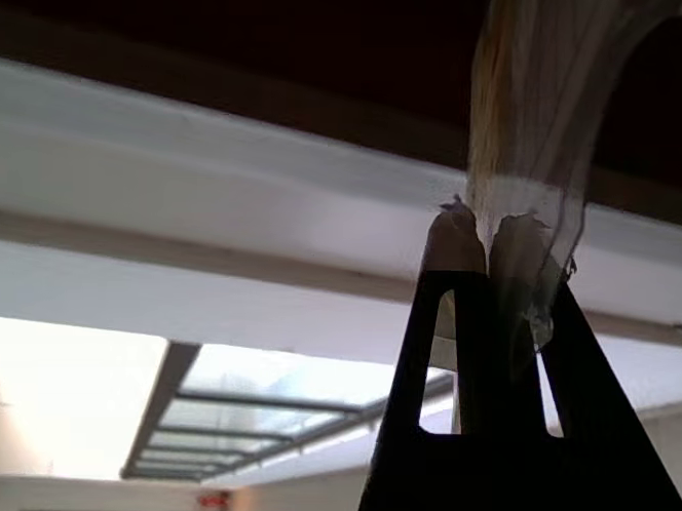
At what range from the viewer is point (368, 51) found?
0.281 meters

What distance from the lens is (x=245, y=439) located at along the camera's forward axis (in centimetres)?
290.1

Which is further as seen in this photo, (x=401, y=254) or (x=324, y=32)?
(x=401, y=254)

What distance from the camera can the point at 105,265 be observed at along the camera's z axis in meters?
0.920

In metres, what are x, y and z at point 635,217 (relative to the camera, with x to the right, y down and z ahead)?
(0.119, -0.016, 0.259)

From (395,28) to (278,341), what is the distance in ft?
3.193

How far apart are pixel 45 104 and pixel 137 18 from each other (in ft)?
0.205

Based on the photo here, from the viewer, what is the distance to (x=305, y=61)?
0.271m

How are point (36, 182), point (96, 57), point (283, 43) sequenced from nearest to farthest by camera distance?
point (96, 57) → point (283, 43) → point (36, 182)

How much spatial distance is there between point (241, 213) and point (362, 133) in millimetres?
593

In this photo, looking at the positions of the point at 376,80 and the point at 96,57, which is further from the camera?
the point at 376,80

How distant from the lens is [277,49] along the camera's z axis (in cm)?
26.9

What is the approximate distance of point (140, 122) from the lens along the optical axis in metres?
0.218

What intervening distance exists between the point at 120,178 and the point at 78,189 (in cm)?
6.3

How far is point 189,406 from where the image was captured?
7.447 ft

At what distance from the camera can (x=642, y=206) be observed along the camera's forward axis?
26.2cm

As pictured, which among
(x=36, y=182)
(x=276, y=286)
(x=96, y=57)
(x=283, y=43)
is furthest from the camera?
(x=276, y=286)

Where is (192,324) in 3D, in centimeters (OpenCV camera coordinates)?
(-24.2, 11.5, 116.1)

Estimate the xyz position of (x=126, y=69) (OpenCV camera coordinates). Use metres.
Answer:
(-0.064, -0.056, 0.212)

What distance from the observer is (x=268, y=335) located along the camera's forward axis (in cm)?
119.6

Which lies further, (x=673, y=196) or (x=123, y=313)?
(x=123, y=313)

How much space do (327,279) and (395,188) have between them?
0.719 metres

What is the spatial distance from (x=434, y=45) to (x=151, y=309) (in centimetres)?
87.3
